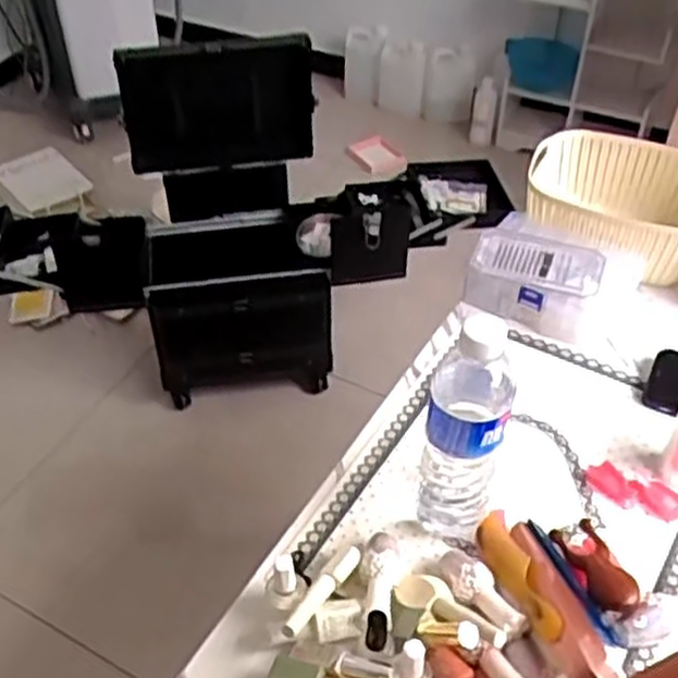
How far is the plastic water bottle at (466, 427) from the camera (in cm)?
66.8
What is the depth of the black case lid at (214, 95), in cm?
163.0
